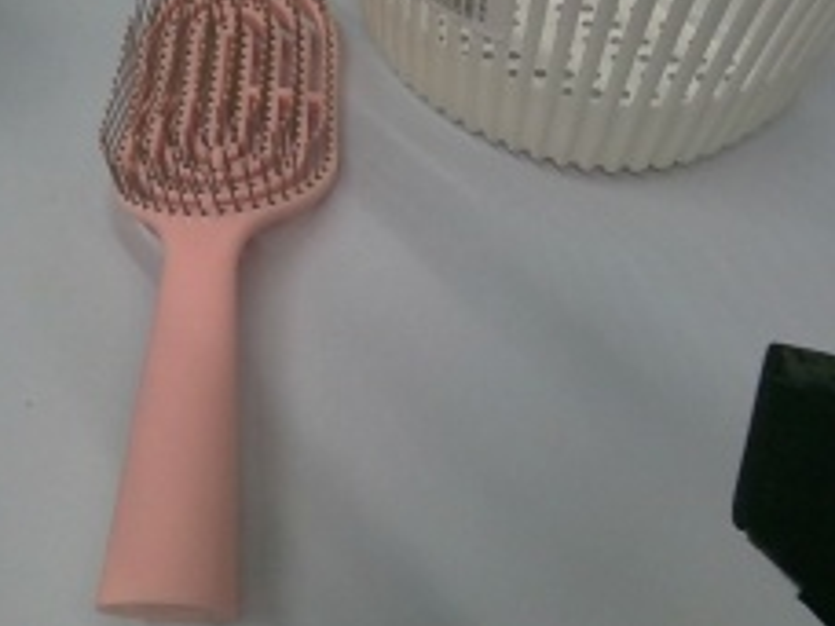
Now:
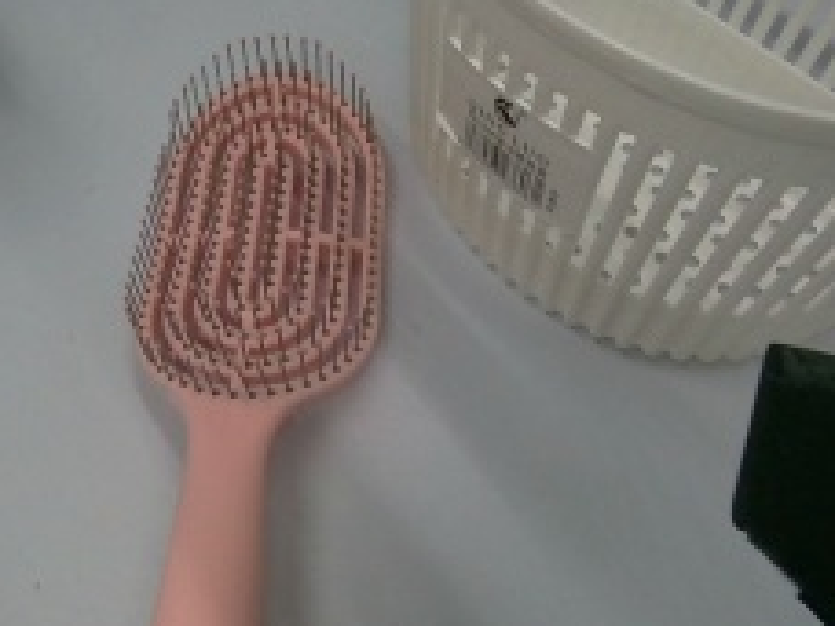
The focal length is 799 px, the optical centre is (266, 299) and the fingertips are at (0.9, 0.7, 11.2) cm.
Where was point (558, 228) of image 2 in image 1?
[491, 37]
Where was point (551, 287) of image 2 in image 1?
[491, 110]
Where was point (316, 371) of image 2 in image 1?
[280, 193]
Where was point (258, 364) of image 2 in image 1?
[226, 190]
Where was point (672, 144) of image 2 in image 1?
out of view
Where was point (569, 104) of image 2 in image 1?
out of view
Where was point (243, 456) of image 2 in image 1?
[214, 260]
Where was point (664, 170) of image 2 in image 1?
out of view
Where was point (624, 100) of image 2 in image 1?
out of view
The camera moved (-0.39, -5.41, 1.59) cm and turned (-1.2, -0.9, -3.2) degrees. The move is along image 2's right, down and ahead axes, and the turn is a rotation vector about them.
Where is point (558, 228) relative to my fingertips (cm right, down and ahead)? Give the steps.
In image 1: (491, 37)
Lens distortion: small
With the camera's turn undone = (491, 37) rotated by (1.2, 0.9, 3.2) degrees = (521, 31)
Shift in y = 31 - 228 = -197 px
Pixels from centre = 31 - 299 = -268 px
Depth = (focal length · move down - pixels from centre · move ahead) / shift = (799 · (-5.41) - (-268) · 1.59) / (-197) = (-4322.59 - (-426.12)) / (-197) = -3896.47 / (-197) = 19.8 cm
Right of the camera = (x - centre x) · depth / focal length = (558 - 266) · 19.8 / 799 = 7.2 cm
Down from the camera = (y - centre y) · depth / focal length = (228 - 299) · 19.8 / 799 = -1.8 cm
From the fingertips = (right, down, depth) - fingertips = (7.2, -1.8, 19.8) - (0.9, 0.7, 11.2) = (6.3, -2.5, 8.6) cm
If I closed now, would that point be between the fingertips? no
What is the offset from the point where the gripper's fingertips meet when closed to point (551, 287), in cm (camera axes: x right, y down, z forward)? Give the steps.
In image 1: (491, 110)
Lens distortion: small
With the camera's turn undone = (491, 110) rotated by (1.2, 0.9, 3.2) degrees = (517, 105)
Shift in y = 105 - 287 = -182 px
Pixels from centre = 105 - 299 = -194 px
Depth = (focal length · move down - pixels from centre · move ahead) / shift = (799 · (-5.41) - (-194) · 1.59) / (-182) = (-4322.59 - (-308.46)) / (-182) = -4014.13 / (-182) = 22.1 cm
Right of the camera = (x - centre x) · depth / focal length = (551 - 266) · 22.1 / 799 = 7.9 cm
Down from the camera = (y - centre y) · depth / focal length = (287 - 299) · 22.1 / 799 = -0.3 cm
From the fingertips = (right, down, depth) - fingertips = (7.9, -0.3, 22.1) - (0.9, 0.7, 11.2) = (7.0, -1.0, 10.9) cm
If I closed now, would that point be between the fingertips? no
